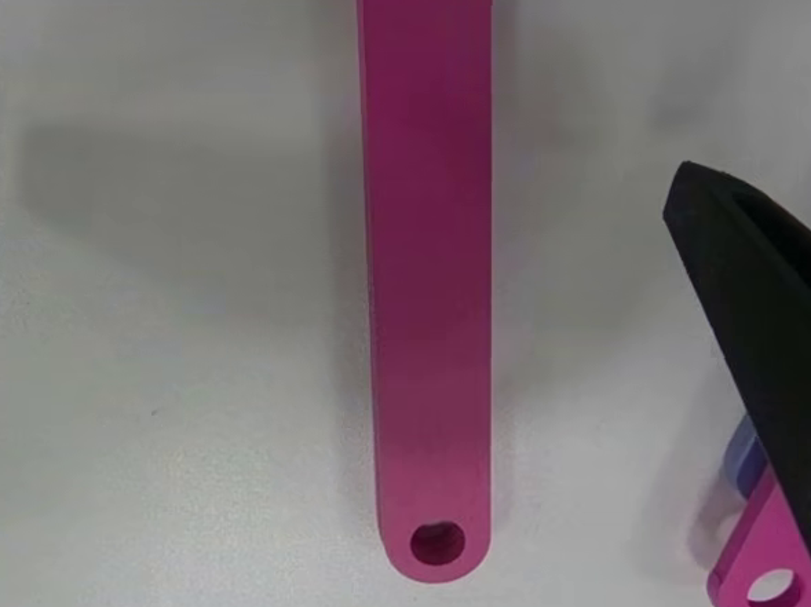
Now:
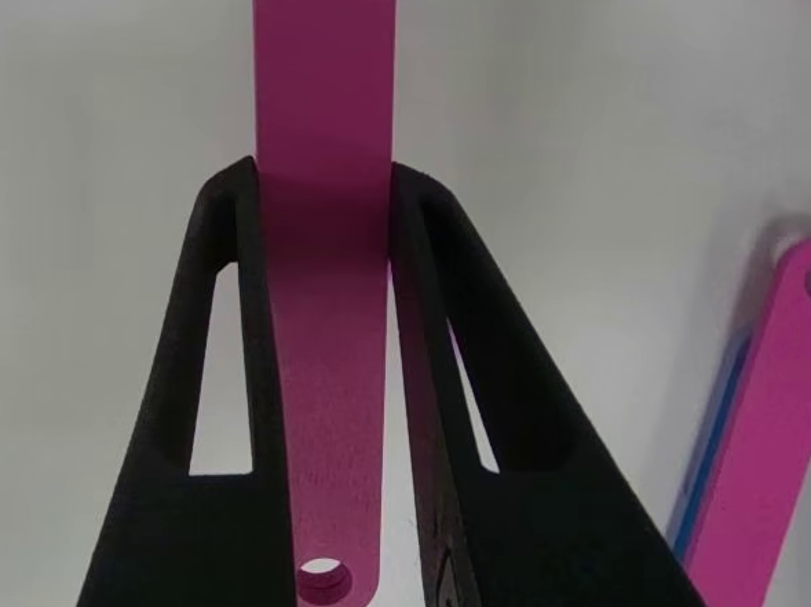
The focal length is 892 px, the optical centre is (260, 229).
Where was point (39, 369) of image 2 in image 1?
out of view
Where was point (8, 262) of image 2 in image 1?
out of view
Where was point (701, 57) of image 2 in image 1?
out of view
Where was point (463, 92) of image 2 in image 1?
out of view
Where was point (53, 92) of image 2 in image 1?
out of view
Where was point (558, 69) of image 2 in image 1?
out of view
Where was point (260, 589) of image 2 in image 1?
on the gripper
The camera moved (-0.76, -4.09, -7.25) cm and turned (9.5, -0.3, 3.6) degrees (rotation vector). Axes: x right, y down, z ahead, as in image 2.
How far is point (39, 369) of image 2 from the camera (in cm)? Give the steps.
In image 1: out of view, so can't triangulate
Depth by eye ≈ 19.9 cm
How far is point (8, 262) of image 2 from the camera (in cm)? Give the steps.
In image 1: out of view, so can't triangulate
Depth by eye ≈ 19.5 cm
